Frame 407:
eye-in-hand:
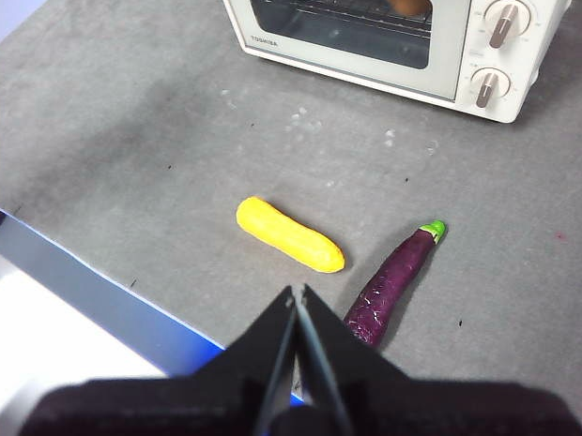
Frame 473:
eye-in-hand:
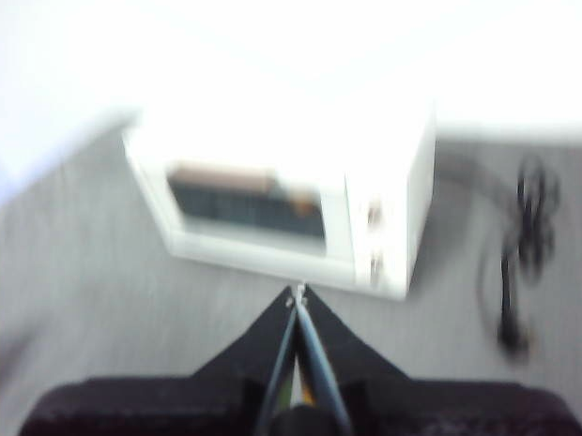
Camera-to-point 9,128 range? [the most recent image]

~1074 millimetres

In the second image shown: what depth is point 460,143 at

~755 millimetres

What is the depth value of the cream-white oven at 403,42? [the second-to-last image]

~432 millimetres

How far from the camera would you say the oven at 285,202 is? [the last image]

~502 millimetres

